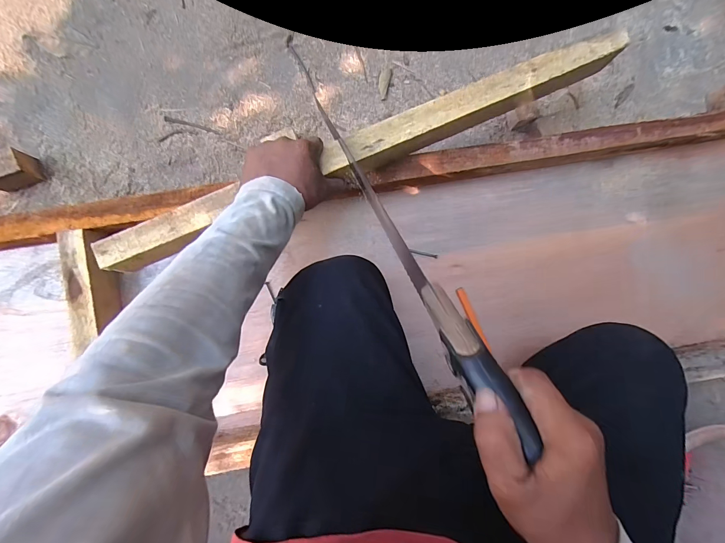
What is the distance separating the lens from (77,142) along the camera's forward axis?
573 mm

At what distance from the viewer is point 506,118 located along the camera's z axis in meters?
0.607

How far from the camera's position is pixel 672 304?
55.8 centimetres

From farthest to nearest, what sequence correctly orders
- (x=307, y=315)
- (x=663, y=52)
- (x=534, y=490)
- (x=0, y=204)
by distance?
1. (x=663, y=52)
2. (x=0, y=204)
3. (x=307, y=315)
4. (x=534, y=490)

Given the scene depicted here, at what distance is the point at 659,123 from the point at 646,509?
527 millimetres

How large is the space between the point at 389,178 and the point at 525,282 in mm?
279

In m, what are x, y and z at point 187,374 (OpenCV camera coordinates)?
(-0.116, 0.068, 0.222)

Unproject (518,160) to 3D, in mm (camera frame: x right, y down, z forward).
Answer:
(234, -167, 501)

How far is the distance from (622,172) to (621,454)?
44.5 cm

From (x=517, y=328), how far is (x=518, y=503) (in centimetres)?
37.5

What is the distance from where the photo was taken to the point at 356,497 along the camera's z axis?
1.063 feet

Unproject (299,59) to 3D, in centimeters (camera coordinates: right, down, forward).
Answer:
(-11.3, -38.0, 59.9)

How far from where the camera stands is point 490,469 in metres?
0.213

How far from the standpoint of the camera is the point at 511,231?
557mm

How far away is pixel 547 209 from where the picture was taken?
0.552 metres

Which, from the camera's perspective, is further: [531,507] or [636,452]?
[636,452]

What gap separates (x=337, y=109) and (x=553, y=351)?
524mm

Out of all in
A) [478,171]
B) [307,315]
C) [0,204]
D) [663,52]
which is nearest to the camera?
[307,315]

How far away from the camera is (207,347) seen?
0.246m

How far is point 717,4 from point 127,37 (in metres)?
1.078

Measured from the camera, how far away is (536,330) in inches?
20.91

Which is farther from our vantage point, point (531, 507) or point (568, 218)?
point (568, 218)

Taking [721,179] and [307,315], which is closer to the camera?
[307,315]
